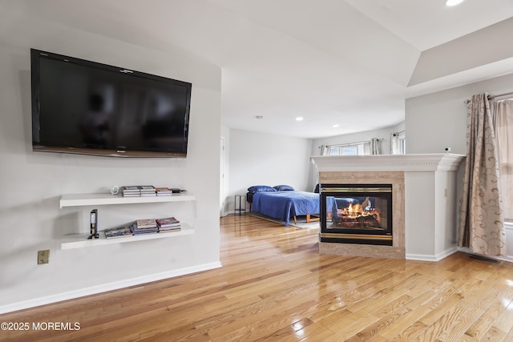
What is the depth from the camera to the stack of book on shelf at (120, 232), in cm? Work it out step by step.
Edge pixels: (104, 234), (132, 231)
True size across the view ≈ 24.0 cm
Size in the image = √((132 - 104)² + (234 - 231)²) = 28 px
Focal length ≈ 240 px
Depth = focal length · true size / size in the image = 240 · 24.0 / 28 = 205.7 cm
